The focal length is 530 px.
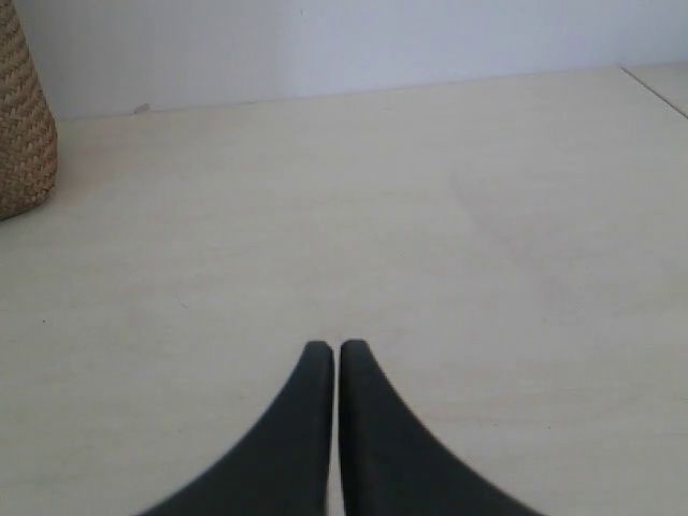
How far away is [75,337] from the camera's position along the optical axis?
35.8cm

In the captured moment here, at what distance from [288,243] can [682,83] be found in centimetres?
49.5

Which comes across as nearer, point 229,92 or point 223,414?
point 223,414

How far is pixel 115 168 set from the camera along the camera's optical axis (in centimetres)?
55.3

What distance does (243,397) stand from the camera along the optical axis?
306mm

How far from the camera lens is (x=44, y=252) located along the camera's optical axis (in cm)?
44.1

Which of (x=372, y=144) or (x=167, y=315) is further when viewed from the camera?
(x=372, y=144)

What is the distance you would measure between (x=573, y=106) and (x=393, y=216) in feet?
0.910

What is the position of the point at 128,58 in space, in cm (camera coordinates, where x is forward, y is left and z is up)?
(62.5, 25.0, 21.0)

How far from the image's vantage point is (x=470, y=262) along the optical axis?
384 millimetres

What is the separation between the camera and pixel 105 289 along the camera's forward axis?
395mm

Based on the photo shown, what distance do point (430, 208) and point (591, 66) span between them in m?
0.366

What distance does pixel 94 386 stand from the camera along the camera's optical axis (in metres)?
0.322

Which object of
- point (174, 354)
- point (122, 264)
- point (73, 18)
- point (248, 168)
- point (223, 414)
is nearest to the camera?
point (223, 414)

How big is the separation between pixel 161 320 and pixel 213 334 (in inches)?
1.66

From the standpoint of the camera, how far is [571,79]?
640mm

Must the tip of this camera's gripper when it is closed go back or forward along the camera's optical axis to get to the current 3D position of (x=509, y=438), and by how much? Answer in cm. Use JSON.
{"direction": "forward", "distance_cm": 15.2}

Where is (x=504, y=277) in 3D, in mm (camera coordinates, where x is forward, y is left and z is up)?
(368, -112, -28)

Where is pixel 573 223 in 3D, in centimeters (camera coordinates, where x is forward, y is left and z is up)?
(41.2, -17.9, 1.1)

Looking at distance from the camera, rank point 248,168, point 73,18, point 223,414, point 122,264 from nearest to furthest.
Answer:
point 223,414, point 122,264, point 248,168, point 73,18

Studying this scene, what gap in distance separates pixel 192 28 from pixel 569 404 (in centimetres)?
54.1

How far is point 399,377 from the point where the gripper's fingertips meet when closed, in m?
0.196

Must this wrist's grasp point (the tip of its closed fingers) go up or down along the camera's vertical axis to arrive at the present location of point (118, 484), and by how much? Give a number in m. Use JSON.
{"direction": "down", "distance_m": 0.092}

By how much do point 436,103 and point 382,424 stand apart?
57.5 cm

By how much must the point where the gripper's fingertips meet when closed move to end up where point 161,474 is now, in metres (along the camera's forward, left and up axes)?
(0.152, 0.091, -0.089)

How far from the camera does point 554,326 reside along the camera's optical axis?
329 millimetres

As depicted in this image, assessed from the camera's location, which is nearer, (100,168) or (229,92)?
(100,168)
